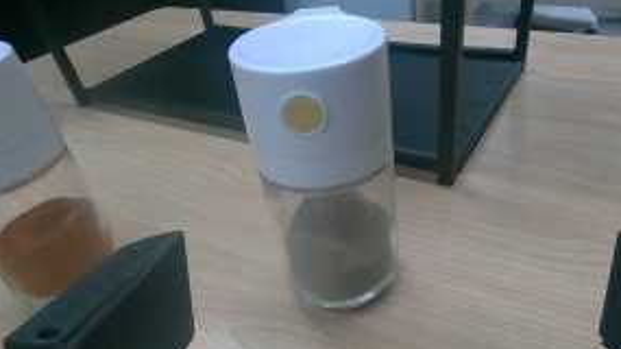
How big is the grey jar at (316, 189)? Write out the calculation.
Actual size ~ 13.6 cm
Opposite edges: (305, 12), (325, 308)
Size in the image = sqrt((325 - 305)**2 + (308 - 12)**2) = 297 px
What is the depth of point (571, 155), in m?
0.337
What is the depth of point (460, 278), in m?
0.256
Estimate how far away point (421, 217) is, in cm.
30.0
